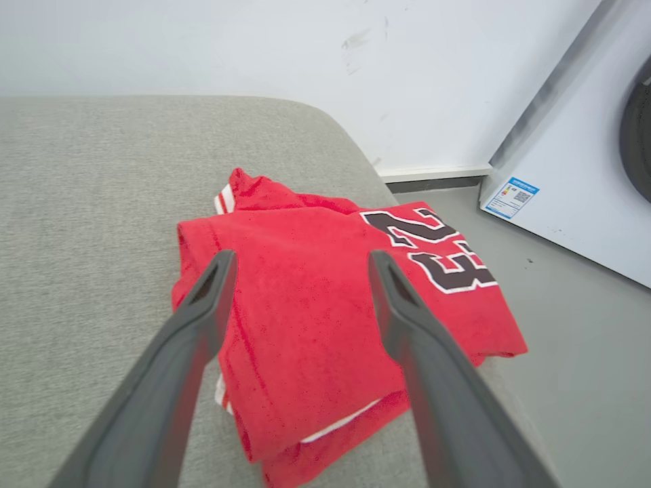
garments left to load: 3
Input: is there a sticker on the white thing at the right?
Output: yes, there's a blue and white sticker on it.
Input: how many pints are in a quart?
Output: 2 pints
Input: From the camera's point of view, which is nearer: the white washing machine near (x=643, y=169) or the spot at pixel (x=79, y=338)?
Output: the spot at pixel (x=79, y=338)
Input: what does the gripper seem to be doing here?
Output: picking up or handling laundry
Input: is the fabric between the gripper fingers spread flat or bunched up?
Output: loosely folded and bunched up
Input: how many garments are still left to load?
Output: there are 3 garments left to load.
